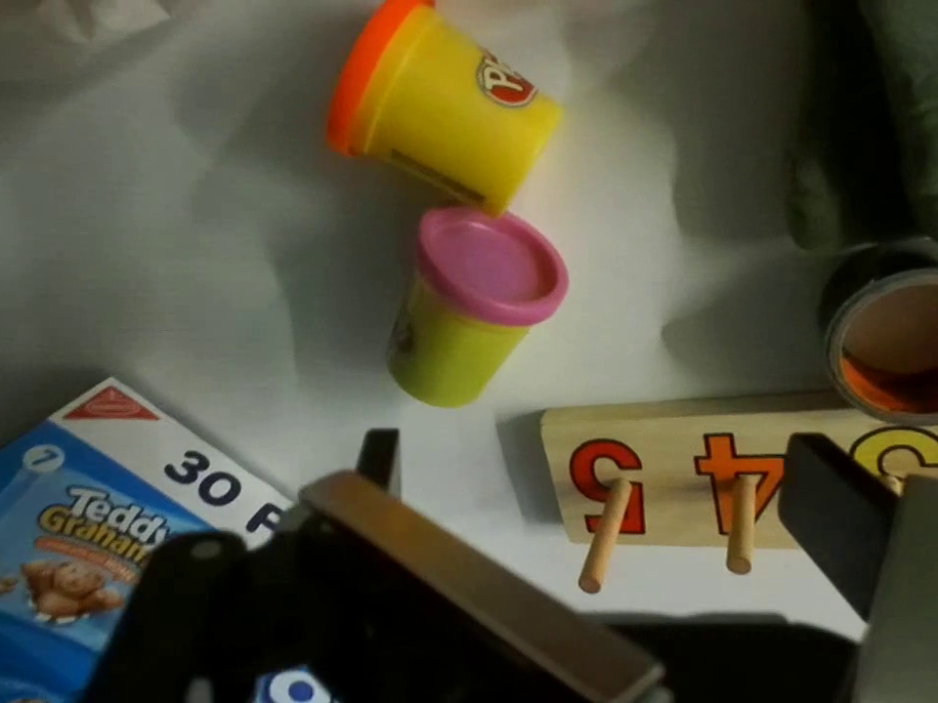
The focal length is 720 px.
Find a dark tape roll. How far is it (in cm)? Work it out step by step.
Pixel: (921, 315)
Edges: (915, 242), (936, 424)
Size in pixels = sqrt((936 - 915)^2 + (424 - 242)^2) = 183 px
True size: about 5.0 cm
Depth = focal length * true size / size in pixels = 720 * 5.0 / 183 = 19.7 cm
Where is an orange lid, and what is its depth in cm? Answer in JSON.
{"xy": [340, 115], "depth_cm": 19.6}
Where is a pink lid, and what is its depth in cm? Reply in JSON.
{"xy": [488, 262], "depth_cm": 22.5}
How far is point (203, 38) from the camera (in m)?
0.254
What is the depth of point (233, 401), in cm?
32.8
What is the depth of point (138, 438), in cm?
32.2
